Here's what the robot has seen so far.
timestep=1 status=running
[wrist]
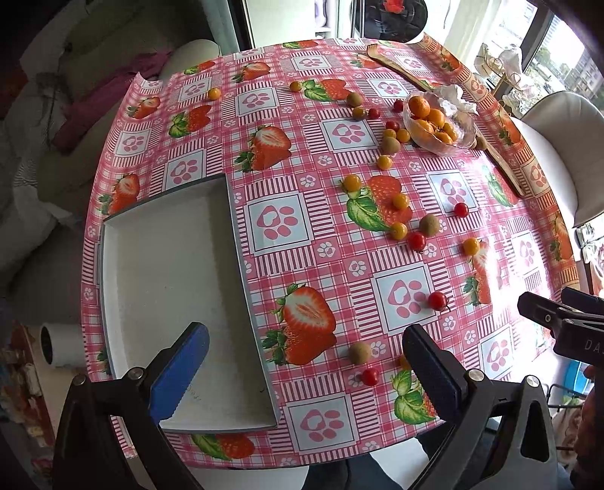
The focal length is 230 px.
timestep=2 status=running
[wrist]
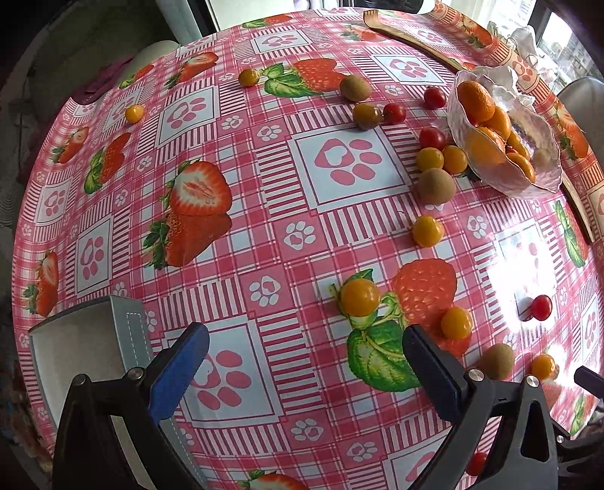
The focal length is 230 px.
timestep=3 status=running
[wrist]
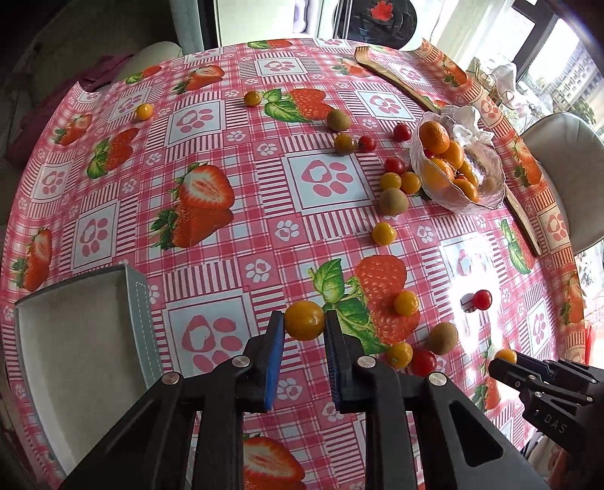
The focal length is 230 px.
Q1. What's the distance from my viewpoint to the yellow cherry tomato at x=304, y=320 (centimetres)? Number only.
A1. 11.3

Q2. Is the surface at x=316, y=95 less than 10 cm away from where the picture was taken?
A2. Nope.

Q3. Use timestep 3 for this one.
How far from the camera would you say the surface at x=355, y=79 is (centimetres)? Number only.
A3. 28.2

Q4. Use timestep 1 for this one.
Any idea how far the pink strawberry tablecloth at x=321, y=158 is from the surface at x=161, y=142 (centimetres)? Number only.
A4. 29.5

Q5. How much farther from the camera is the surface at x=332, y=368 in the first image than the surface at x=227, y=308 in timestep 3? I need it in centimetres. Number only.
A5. 6.4

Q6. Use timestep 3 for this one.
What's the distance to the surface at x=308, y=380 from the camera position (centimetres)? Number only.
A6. 15.8

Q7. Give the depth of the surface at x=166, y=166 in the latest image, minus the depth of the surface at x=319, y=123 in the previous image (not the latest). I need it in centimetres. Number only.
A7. 3.5

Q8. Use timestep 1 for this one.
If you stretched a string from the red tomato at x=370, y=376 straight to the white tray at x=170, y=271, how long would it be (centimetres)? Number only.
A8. 26.7

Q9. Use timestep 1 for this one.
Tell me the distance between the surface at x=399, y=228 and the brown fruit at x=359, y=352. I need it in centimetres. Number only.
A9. 14.5

